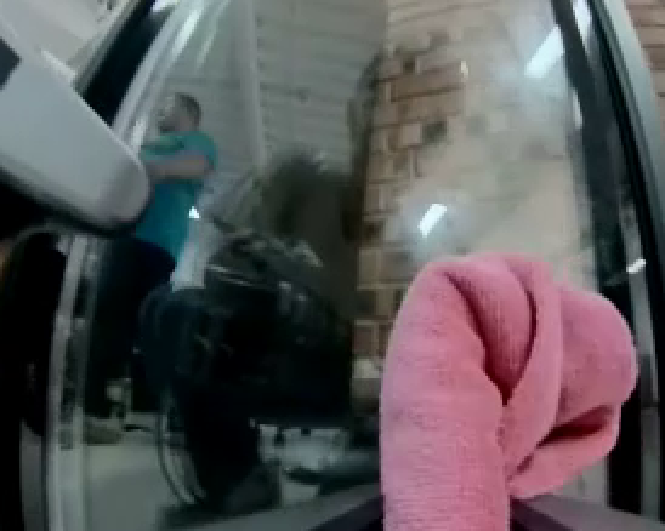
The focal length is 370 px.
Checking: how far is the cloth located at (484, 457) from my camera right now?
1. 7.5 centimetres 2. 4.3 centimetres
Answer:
1. 7.5 centimetres
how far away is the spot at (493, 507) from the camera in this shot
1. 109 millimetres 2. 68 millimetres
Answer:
2. 68 millimetres
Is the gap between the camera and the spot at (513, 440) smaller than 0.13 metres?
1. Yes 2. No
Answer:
1. Yes
